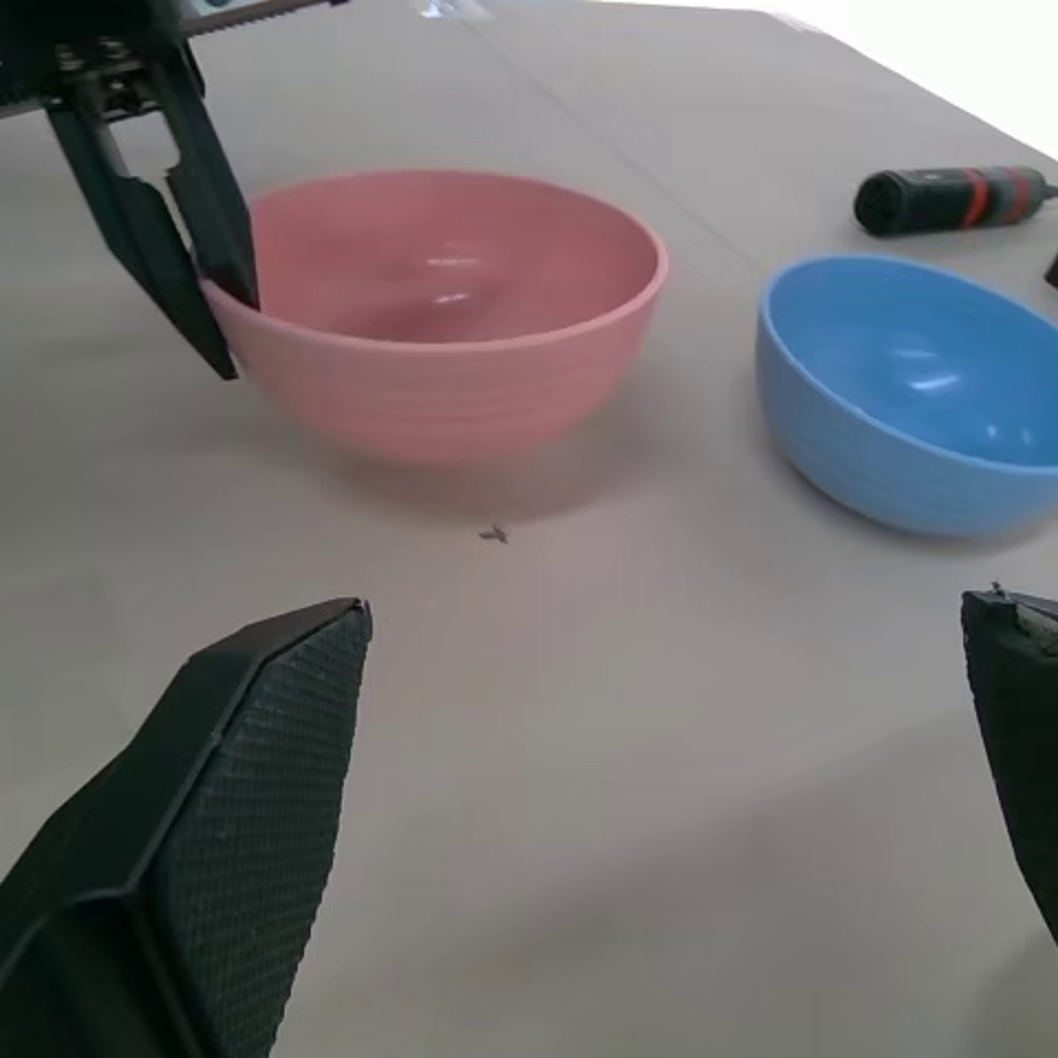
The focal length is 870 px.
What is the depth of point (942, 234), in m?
0.528
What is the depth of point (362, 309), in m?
0.323
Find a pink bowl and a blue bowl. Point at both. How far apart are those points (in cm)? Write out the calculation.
Pink bowl: at (448, 318), depth: about 33.4 cm
Blue bowl: at (946, 413), depth: about 35.6 cm
Gap across the image: about 20.4 cm
Depth gap = 35.6 - 33.4 = 2.2 cm
Total distance = sqrt(gap across the image^2 + depth gap^2) = sqrt(20.4^2 + 2.2^2) = 20.5 cm
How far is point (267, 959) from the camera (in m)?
0.070
